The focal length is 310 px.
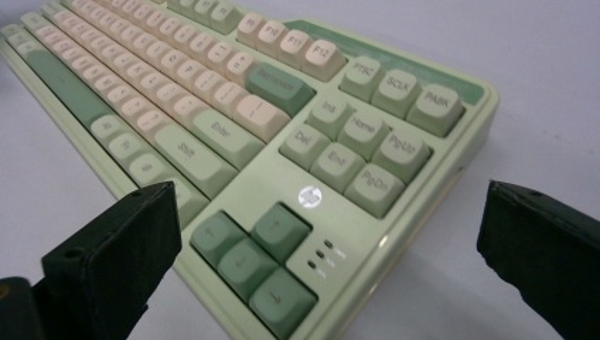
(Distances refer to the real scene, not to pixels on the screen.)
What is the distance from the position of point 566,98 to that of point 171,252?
208 millimetres

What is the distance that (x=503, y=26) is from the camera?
0.21 metres

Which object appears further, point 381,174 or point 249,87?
point 249,87

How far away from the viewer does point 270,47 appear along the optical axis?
6.95 inches

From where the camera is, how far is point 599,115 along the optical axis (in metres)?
0.16

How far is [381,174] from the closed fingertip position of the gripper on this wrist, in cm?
2.6

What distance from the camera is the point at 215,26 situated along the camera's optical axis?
20.3 cm

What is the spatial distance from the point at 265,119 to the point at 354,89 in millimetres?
45

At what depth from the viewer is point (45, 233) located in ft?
0.56

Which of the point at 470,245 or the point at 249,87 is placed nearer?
the point at 470,245

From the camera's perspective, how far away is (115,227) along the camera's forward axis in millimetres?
66

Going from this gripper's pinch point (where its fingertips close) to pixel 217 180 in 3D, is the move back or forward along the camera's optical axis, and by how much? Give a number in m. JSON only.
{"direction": "forward", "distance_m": 0.028}

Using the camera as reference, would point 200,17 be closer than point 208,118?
No

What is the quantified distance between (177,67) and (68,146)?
9.8 cm

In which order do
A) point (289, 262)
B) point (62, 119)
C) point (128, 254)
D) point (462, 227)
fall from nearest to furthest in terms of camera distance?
point (128, 254) < point (289, 262) < point (462, 227) < point (62, 119)

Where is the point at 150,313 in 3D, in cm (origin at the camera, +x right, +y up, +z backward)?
(-6.7, -6.5, -13.8)

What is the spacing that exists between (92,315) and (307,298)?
0.07 meters

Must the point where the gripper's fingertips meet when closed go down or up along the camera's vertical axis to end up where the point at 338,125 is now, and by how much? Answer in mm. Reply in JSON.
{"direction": "up", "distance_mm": 26}

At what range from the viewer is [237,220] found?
5.18 inches

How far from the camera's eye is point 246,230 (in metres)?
0.13

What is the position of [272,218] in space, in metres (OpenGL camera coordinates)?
(-0.011, -0.019, -0.122)

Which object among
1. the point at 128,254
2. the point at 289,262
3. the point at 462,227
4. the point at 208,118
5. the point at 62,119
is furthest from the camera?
the point at 62,119

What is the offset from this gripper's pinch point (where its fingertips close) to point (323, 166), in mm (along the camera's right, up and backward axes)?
(1, 8, -18)

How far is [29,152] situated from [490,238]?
0.904 ft

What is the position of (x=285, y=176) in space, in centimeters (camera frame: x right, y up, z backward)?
(-0.6, -0.3, -13.8)

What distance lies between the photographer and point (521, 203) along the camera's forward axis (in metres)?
0.07
